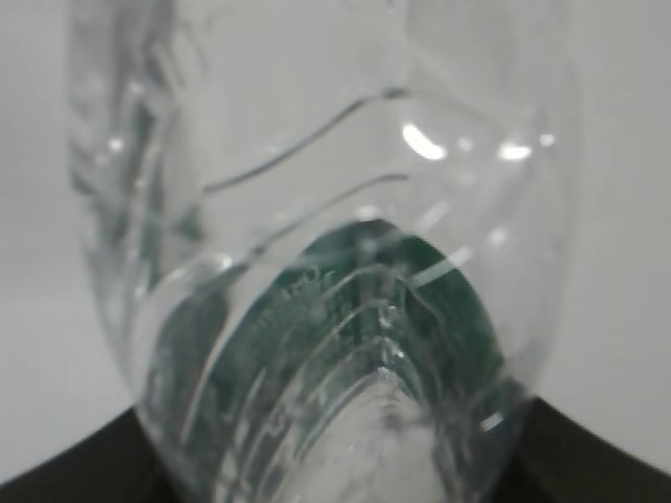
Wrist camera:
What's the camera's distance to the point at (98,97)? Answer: It's about 28.9 cm away.
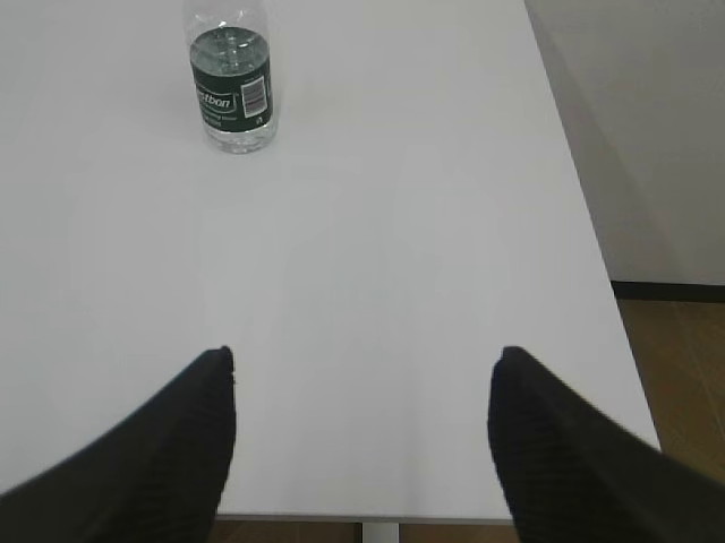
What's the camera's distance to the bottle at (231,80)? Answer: It's about 40.7 cm away.
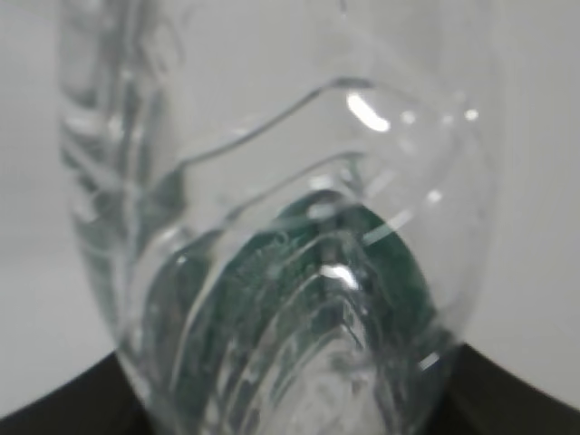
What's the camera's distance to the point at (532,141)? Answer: It's about 40.7 cm away.
